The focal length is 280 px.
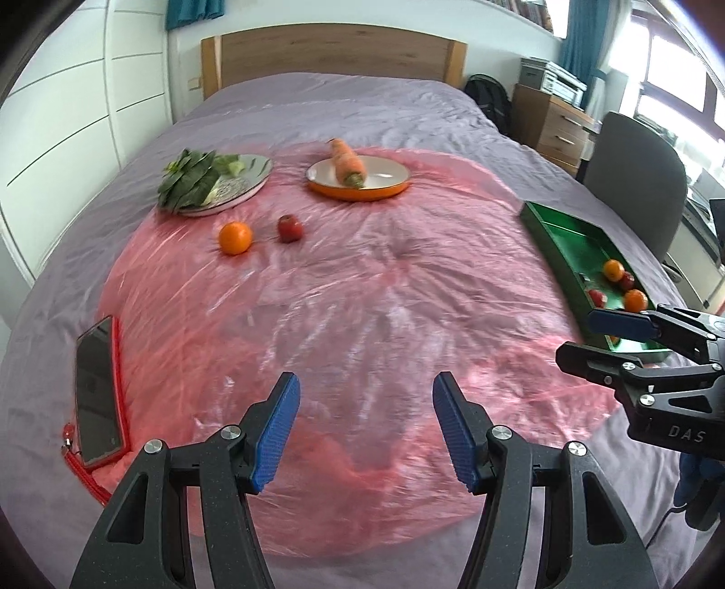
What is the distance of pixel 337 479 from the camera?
148 mm

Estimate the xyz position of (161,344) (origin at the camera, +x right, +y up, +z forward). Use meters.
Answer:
(-0.181, -0.035, 0.200)

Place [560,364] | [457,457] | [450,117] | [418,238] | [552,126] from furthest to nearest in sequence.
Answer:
1. [552,126]
2. [450,117]
3. [418,238]
4. [560,364]
5. [457,457]

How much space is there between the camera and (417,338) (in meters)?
0.225

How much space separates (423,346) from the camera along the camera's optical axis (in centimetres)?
21.9

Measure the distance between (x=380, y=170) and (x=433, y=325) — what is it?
33.5 centimetres

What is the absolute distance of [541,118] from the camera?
1.156 metres

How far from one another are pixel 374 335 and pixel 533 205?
38.4 centimetres

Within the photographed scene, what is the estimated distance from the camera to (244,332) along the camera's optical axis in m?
0.216

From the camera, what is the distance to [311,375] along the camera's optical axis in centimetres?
19.7

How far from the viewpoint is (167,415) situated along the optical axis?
162 mm

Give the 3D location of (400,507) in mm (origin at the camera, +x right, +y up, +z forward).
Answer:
(23, -125, 138)

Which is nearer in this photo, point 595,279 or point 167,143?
point 595,279

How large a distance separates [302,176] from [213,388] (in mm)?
377

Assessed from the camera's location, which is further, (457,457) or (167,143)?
(167,143)

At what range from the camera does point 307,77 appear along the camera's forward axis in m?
0.977

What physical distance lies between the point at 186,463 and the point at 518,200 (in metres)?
0.541

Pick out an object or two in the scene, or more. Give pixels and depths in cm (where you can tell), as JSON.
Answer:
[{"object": "wooden dresser", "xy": [550, 127], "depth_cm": 116.4}, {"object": "orange dish", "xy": [385, 175], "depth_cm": 43.9}, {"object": "pink plastic sheet", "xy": [362, 281], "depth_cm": 26.7}, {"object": "wooden headboard", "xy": [333, 54]}, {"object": "bed", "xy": [362, 108], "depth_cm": 82.8}, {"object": "phone", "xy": [94, 389]}]
